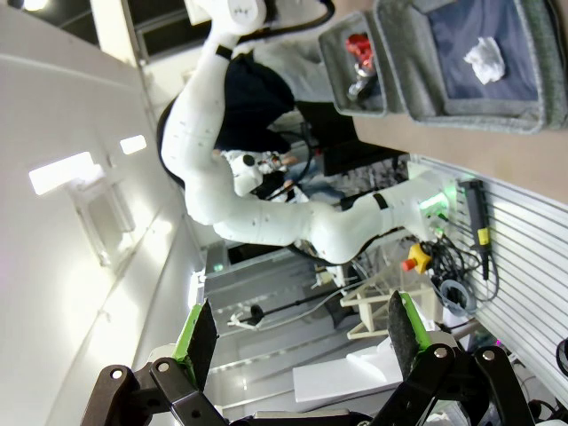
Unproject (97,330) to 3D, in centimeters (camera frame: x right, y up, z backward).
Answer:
(-141.7, -83.7, -211.1)

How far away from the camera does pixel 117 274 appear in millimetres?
2795

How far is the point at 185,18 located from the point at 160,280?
16.073 feet

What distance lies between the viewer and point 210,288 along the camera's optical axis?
502.0 centimetres

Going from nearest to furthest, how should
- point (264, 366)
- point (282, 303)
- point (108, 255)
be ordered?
point (108, 255)
point (264, 366)
point (282, 303)

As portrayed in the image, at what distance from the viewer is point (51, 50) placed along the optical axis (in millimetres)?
2298

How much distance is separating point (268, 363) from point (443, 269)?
116.58 inches

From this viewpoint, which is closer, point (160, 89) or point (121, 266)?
point (121, 266)

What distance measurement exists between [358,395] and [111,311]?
7.767 ft

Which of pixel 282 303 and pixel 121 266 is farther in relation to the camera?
pixel 282 303

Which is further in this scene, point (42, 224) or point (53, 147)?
point (53, 147)

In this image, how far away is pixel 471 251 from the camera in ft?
2.49

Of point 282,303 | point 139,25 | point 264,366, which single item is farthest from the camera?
point 139,25

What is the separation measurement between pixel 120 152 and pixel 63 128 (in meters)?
1.29

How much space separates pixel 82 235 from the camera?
7.811ft

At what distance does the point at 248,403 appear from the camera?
2.92 m

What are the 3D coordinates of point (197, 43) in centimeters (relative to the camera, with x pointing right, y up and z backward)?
(-163.4, 339.1, -546.6)

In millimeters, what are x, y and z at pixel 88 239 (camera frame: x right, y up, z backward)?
(-1672, -157, -2458)

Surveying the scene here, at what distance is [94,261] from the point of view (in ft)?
8.00

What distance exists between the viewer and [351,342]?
3.44 m

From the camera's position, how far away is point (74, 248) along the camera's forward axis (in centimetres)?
219.2

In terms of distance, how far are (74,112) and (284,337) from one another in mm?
3465

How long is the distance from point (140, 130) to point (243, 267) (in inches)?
113.52
